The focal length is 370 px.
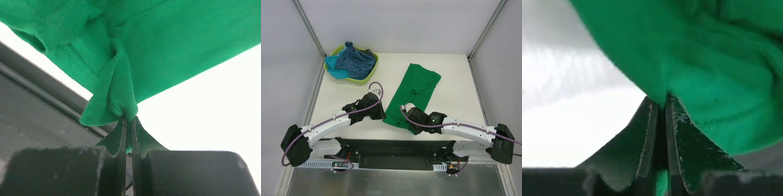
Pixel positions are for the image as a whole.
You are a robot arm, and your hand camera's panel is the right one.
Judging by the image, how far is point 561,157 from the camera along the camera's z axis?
255 millimetres

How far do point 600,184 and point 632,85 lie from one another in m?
0.219

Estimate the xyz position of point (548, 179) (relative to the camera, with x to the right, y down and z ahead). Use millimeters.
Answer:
(-9, 7, 34)

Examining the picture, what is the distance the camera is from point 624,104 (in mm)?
260

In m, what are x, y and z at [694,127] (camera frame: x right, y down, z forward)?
(0.012, 0.008, 0.108)

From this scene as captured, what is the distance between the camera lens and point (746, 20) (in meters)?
0.263

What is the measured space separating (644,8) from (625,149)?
15.3 cm

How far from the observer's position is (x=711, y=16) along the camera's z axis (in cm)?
25.5

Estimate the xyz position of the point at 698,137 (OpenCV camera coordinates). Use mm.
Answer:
(12, 10, 100)

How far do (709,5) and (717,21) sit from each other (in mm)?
12

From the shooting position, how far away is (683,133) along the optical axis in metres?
0.102

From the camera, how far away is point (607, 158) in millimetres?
86

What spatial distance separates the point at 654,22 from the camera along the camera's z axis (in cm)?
23.2

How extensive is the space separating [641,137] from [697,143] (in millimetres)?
15

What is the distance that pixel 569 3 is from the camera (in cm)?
21.2

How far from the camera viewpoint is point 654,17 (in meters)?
0.232
